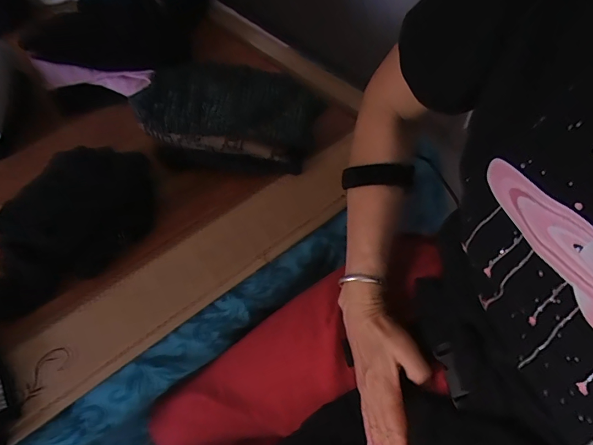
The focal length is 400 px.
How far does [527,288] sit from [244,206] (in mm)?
451

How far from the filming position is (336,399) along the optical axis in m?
0.456

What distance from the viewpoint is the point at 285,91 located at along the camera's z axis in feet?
2.097

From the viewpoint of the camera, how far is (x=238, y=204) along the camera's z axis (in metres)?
0.632

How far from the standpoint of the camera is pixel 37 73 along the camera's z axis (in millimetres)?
819

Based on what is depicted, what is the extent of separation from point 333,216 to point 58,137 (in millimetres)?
610

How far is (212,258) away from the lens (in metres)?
0.567

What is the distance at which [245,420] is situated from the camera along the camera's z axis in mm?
495

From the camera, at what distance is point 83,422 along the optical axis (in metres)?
0.475

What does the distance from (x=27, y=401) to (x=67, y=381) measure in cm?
4.8

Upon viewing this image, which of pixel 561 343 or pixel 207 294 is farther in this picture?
pixel 207 294

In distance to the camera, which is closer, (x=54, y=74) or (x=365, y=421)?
(x=365, y=421)

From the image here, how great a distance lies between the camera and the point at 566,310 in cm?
22.2

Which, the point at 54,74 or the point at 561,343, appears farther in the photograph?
the point at 54,74

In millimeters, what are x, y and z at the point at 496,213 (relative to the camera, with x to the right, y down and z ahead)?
(126, -6, 252)

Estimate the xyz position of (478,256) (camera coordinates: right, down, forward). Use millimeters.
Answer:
(129, 24, 283)

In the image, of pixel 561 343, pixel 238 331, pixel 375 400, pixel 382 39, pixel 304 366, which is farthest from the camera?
pixel 382 39

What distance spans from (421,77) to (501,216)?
0.436 ft

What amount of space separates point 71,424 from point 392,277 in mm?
415

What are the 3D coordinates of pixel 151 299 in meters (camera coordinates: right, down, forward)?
(-0.194, 0.104, 0.534)

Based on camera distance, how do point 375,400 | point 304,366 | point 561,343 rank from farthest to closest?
point 304,366 > point 375,400 > point 561,343

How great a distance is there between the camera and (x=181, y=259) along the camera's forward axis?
568mm
